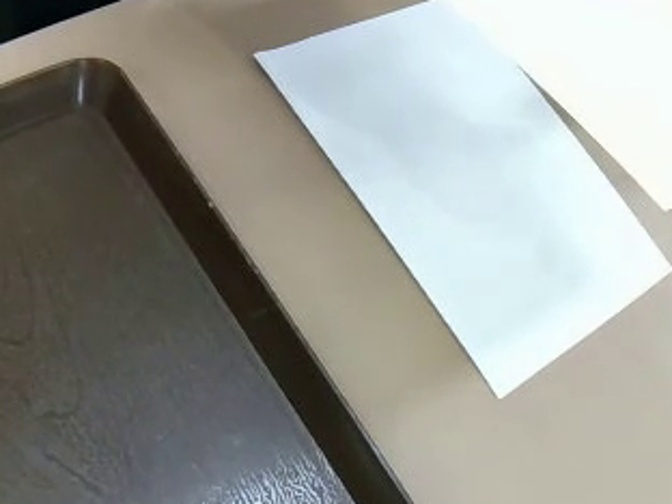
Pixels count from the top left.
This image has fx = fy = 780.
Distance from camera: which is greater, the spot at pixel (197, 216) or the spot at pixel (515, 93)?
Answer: the spot at pixel (515, 93)
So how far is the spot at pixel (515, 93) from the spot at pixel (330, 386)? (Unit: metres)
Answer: around 0.324 meters
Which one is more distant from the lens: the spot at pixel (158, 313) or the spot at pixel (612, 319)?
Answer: the spot at pixel (612, 319)
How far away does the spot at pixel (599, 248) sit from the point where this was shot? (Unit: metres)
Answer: around 0.575 meters
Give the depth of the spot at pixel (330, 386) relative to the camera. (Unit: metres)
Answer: around 0.426 meters
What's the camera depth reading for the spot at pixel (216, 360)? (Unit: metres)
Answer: around 0.437 meters
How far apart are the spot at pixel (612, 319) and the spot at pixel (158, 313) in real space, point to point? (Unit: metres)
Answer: around 0.325 meters
